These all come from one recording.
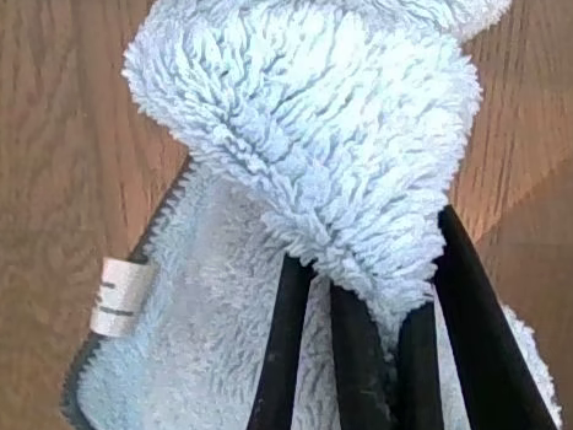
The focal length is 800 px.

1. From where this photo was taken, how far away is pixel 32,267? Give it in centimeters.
50.0 cm.
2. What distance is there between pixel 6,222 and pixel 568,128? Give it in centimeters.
33.9 cm.
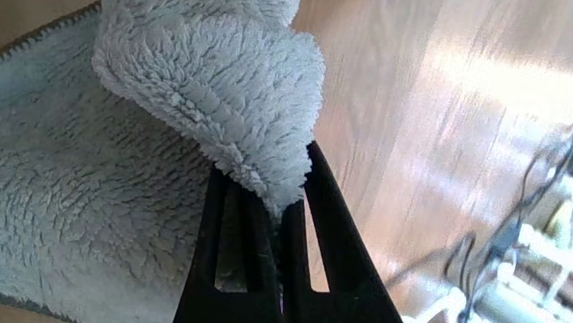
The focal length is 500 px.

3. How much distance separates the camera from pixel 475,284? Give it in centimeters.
127.7 cm.
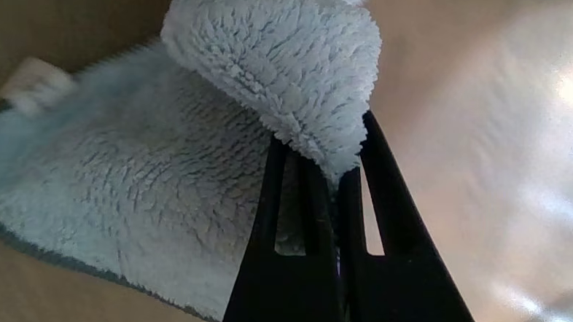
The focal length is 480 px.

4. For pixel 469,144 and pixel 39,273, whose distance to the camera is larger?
Pixel 469,144.
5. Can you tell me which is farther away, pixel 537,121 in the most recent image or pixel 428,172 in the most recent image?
Pixel 537,121 in the most recent image.
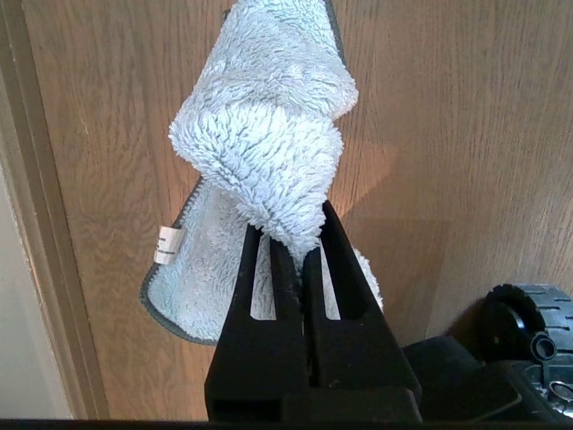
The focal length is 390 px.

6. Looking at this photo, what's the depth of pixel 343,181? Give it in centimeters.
47.9 cm.
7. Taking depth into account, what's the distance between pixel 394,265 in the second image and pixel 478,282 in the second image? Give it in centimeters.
56.3 cm.
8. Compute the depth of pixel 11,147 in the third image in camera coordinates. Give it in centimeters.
18.7 cm.
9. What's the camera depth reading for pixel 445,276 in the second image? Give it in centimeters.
107.5 cm.
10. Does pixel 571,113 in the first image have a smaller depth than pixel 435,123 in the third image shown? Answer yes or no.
No.
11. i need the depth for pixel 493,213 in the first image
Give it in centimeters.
48.0 cm.
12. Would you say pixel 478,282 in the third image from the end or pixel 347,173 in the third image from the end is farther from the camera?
Pixel 478,282 in the third image from the end.
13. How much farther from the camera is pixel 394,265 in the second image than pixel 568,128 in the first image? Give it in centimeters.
36.1 cm.
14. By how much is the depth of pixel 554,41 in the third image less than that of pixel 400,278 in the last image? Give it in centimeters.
9.6 cm.
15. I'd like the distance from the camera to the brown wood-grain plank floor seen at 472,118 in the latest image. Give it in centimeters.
45.6 cm.
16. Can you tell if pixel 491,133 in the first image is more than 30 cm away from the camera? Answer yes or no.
Yes.
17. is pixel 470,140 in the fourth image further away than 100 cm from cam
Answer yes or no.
No.
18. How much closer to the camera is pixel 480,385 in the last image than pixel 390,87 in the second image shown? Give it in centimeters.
14.9 cm.
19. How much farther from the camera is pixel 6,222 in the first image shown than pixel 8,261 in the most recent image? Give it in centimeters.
9.9 cm.
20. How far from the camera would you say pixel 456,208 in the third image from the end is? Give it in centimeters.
91.0 cm.
